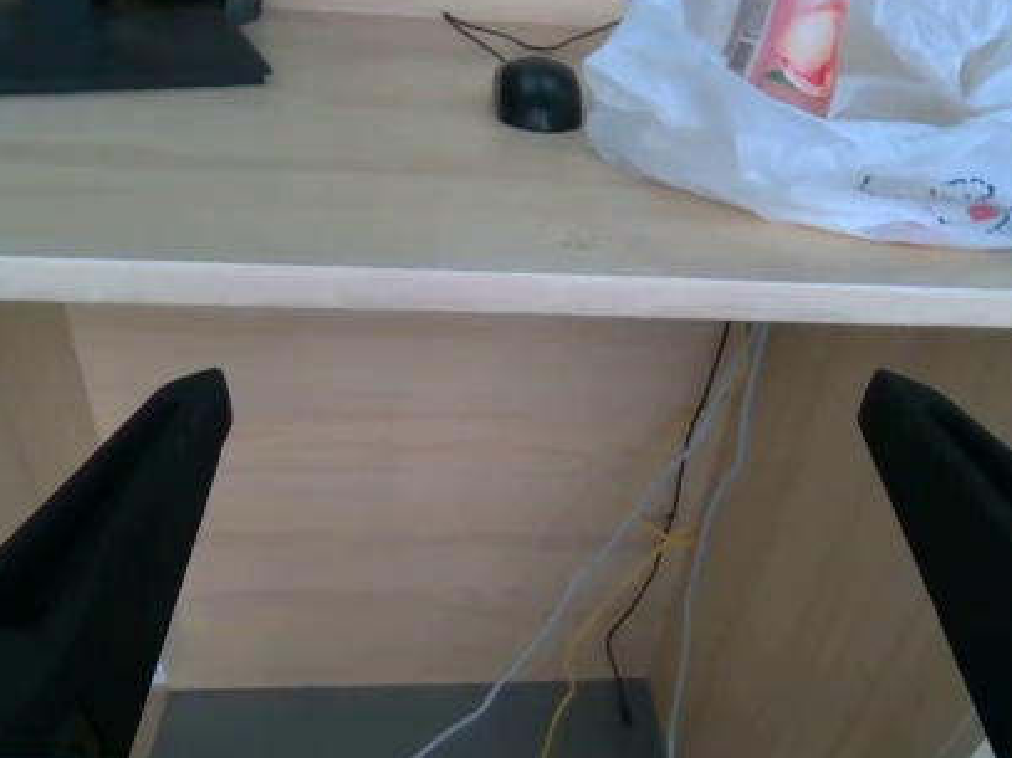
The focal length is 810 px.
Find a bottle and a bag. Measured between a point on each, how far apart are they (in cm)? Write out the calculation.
Bottle: pixel (782, 50), depth ≈ 42.8 cm
Bag: pixel (993, 75), depth ≈ 46.1 cm
Offset in the image plane ≈ 13.5 cm
Depth offset = 46.1 - 42.8 = 3.3 cm
Distance = sqrt(offset in the image plane^2 + depth offset^2) = sqrt(13.5^2 + 3.3^2) = 13.9 cm
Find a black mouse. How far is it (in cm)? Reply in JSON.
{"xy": [538, 85], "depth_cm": 49.0}
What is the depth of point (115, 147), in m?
0.421
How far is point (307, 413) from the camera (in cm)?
94.0
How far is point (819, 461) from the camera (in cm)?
78.0
